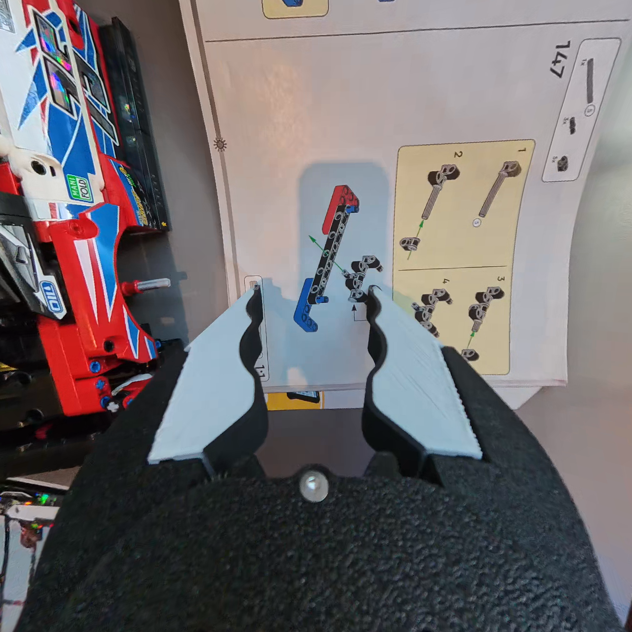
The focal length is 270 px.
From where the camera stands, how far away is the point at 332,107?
12.6cm

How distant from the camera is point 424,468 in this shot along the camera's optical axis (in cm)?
6.3

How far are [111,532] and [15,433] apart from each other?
0.402ft

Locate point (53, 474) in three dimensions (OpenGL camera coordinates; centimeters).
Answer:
(-17.0, -10.3, -17.2)

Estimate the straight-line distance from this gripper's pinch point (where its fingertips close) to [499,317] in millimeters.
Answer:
108

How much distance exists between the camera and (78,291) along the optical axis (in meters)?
0.104

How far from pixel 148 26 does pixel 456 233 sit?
190 mm

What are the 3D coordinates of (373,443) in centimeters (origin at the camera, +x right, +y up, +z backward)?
(1.6, -3.6, -7.5)

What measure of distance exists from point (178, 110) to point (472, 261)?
7.00 inches

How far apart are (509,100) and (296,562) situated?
18.7cm

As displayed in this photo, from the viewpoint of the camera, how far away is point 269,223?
5.78 inches

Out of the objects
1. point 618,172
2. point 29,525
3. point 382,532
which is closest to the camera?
point 382,532

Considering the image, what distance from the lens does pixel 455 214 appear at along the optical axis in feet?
0.473

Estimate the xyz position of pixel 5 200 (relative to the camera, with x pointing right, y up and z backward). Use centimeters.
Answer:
(-10.7, 4.0, -9.1)

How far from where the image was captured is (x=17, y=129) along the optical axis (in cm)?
9.6

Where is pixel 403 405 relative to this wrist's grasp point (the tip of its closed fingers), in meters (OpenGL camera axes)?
(0.024, -0.038, 0.080)

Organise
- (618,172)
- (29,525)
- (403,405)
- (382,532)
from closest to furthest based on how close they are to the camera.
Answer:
(382,532) → (403,405) → (618,172) → (29,525)

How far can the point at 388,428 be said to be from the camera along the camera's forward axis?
68 millimetres

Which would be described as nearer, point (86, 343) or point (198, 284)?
point (86, 343)

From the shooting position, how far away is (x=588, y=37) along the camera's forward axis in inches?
4.49

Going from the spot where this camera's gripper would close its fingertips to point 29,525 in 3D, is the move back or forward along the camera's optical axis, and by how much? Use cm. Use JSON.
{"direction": "forward", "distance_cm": 2.6}

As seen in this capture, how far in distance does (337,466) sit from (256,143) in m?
0.195

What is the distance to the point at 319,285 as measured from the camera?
15.3 cm

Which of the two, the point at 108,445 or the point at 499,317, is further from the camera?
the point at 499,317

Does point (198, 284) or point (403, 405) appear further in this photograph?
point (198, 284)

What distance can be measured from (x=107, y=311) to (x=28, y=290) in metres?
0.023

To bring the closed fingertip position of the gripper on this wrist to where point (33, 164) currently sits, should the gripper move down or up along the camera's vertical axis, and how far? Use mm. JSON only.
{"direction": "up", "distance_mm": 43}
